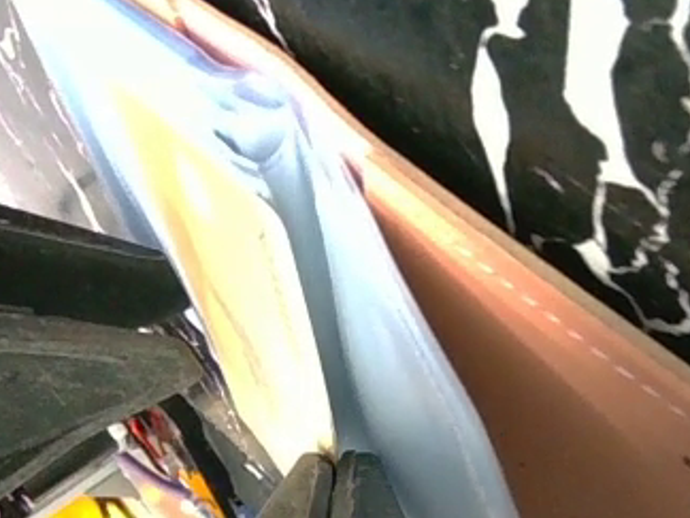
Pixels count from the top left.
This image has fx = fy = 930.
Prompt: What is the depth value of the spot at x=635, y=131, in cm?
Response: 7.7 cm

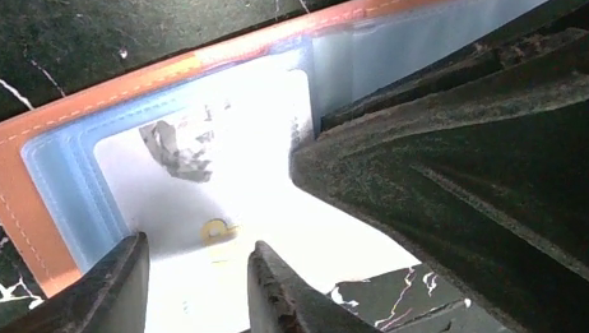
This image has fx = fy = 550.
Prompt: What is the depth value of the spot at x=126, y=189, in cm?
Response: 13.8 cm

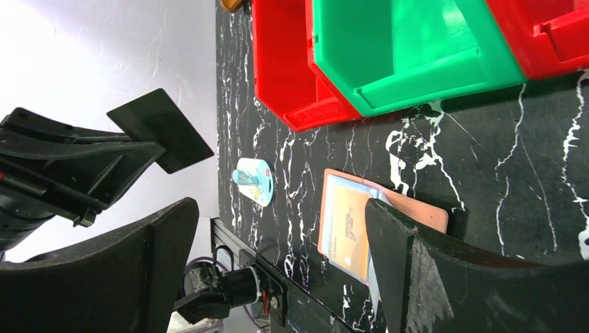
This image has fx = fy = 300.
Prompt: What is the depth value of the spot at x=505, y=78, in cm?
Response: 15.9 cm

